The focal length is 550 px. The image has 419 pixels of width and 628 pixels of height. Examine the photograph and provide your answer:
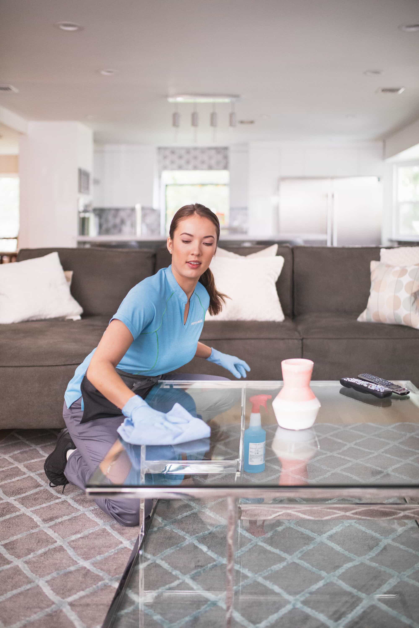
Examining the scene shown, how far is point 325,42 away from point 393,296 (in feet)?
8.31

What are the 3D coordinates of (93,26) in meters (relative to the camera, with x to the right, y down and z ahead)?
(-0.84, -2.09, 3.98)

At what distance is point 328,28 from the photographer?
13.2ft

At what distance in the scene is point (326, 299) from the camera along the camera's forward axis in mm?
3221

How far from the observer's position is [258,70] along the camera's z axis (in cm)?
503

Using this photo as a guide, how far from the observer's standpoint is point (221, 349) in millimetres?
2623

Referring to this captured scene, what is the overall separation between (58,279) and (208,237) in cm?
170

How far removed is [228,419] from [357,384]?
525mm

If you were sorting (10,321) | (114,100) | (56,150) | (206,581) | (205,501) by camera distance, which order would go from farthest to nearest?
1. (56,150)
2. (114,100)
3. (10,321)
4. (205,501)
5. (206,581)

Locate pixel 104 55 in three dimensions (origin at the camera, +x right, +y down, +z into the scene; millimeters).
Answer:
(-891, -2185, 4641)

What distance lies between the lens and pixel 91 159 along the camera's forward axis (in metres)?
7.92

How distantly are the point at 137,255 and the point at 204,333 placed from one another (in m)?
0.88

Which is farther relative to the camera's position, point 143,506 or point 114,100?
point 114,100

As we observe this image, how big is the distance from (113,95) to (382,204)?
14.6 ft

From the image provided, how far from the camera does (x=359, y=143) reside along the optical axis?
8406mm

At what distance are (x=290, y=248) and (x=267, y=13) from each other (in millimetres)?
1711

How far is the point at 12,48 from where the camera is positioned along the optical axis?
4453 mm

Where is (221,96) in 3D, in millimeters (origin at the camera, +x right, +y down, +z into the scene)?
(129, -2325, 5863)

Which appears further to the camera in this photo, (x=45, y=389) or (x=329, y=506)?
(x=45, y=389)

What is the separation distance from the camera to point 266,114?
671 cm

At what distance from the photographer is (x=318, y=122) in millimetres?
7160

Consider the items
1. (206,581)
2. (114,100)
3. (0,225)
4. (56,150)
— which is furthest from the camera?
(0,225)

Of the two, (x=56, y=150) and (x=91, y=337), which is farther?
(x=56, y=150)
